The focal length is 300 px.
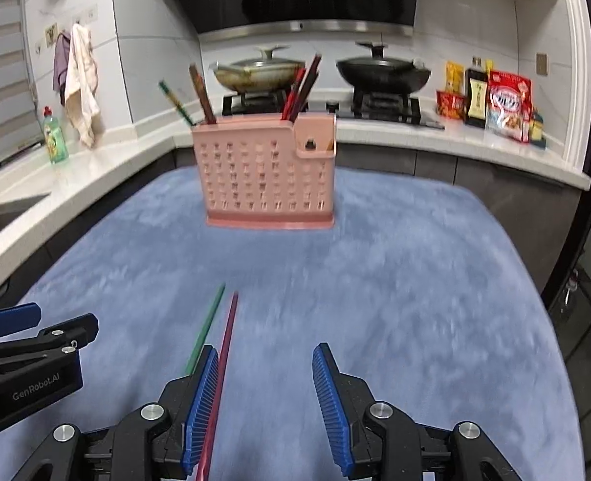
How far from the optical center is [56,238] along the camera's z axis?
43.0 centimetres

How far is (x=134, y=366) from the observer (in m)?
0.23

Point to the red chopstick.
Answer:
(222, 372)

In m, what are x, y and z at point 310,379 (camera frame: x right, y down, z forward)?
(0.013, 0.109, 0.223)

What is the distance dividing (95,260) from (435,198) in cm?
56.7

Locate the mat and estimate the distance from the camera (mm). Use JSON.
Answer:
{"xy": [410, 317], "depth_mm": 275}

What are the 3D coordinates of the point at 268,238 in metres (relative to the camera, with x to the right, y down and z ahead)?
(-0.036, -0.003, 0.397)

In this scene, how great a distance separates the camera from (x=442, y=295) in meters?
0.30

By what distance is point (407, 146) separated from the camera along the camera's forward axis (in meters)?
0.72

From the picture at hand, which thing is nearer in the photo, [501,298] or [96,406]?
[96,406]

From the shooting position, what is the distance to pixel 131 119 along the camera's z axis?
792mm

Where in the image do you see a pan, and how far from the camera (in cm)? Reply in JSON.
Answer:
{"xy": [256, 73], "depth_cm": 84.7}

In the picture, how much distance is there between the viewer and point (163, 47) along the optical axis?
88.0cm

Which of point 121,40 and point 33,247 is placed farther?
point 121,40

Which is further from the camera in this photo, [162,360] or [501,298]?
[501,298]

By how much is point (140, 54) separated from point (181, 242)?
80.6 cm

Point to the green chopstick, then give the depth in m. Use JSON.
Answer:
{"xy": [206, 328], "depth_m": 0.265}

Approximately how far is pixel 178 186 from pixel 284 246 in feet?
1.04

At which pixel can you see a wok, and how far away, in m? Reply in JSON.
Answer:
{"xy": [383, 73], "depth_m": 0.782}

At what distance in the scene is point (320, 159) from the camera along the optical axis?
367 millimetres

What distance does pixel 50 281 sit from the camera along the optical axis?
0.33 m

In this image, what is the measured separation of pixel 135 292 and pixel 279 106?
866 millimetres
